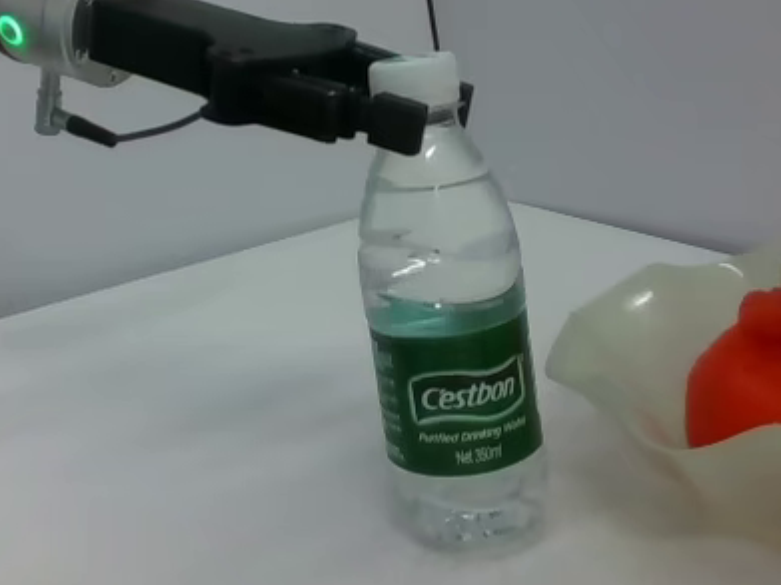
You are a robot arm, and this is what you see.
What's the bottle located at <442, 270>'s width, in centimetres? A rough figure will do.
About 6cm.

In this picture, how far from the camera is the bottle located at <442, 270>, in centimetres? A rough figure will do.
About 42cm.

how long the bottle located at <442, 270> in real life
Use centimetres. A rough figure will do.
About 18cm.

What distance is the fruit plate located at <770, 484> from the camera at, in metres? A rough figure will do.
About 0.40m.

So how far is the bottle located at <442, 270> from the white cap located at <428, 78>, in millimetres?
About 67mm.

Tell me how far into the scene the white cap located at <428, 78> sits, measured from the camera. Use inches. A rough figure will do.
About 16in.

